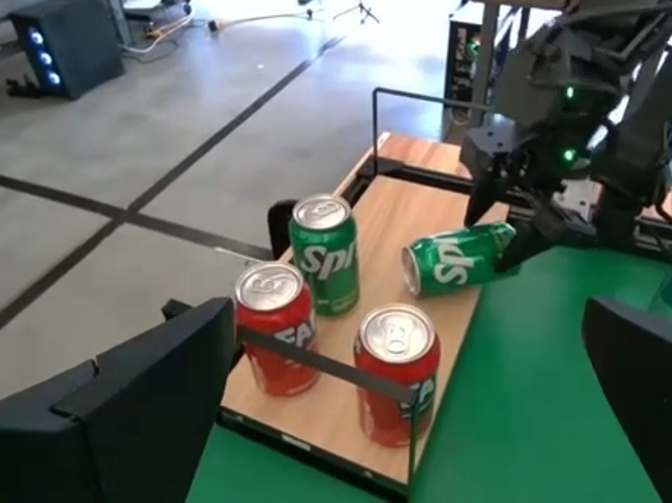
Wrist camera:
the silver lid at pixel (396, 327), width
[A] 32.4 cm [B] 5.3 cm [C] 9.7 cm [D] 17.7 cm
Answer: B
Tell me how wide the green Sprite can at pixel (321, 224) is.
[A] 6.1 cm [B] 2.8 cm
Answer: A
Is it the silver lid at pixel (396, 327) or the green Sprite can at pixel (321, 224) that's farther from the camera?
[A] the green Sprite can [B] the silver lid
Answer: A
